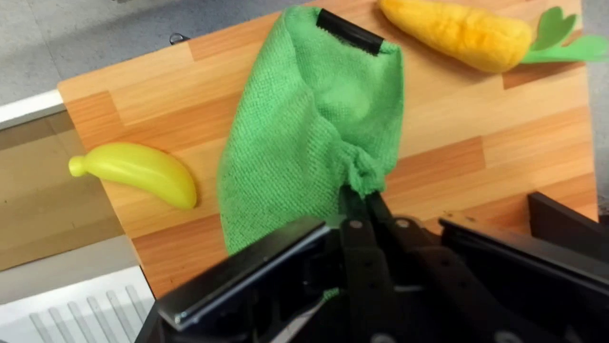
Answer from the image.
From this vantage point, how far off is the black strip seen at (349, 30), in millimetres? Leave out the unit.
238
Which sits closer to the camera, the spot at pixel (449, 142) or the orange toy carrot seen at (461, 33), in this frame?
orange toy carrot seen at (461, 33)
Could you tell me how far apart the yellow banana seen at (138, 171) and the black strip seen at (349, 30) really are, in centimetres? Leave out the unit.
18.5
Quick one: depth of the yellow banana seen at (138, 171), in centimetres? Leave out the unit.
26.4
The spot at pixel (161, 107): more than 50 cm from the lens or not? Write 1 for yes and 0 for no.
0
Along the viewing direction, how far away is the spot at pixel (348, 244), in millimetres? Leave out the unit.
110
